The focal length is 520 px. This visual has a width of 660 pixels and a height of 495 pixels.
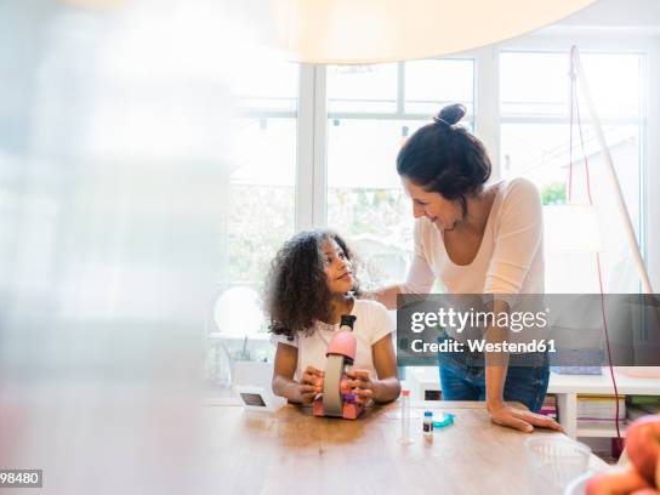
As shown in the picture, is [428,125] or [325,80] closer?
[428,125]

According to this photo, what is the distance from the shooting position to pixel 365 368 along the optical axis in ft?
5.17

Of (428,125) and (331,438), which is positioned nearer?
(331,438)

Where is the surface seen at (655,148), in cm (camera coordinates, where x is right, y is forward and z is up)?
(188, 300, 57)

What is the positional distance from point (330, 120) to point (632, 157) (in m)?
1.80

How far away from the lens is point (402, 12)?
0.63 m

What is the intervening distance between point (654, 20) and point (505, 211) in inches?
96.3

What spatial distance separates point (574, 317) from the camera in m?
2.95

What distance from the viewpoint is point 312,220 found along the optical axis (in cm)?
293

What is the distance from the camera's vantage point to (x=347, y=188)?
9.77ft

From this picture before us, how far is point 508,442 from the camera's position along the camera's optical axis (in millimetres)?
946

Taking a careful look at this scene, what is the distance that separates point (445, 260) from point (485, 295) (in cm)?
20

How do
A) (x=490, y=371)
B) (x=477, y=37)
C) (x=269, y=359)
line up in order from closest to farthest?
(x=477, y=37), (x=490, y=371), (x=269, y=359)

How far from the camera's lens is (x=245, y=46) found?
261 millimetres

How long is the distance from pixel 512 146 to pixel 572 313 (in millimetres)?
1019

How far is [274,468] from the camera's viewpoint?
0.80 metres

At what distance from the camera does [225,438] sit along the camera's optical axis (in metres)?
0.26

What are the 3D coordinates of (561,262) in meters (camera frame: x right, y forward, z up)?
(1.31, 2.95, -0.09)

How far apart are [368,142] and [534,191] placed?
5.99 ft

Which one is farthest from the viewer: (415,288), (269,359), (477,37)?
(269,359)

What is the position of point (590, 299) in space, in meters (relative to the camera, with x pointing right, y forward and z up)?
(1.48, 2.95, -0.29)

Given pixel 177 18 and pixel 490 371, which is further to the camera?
pixel 490 371

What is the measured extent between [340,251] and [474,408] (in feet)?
2.42
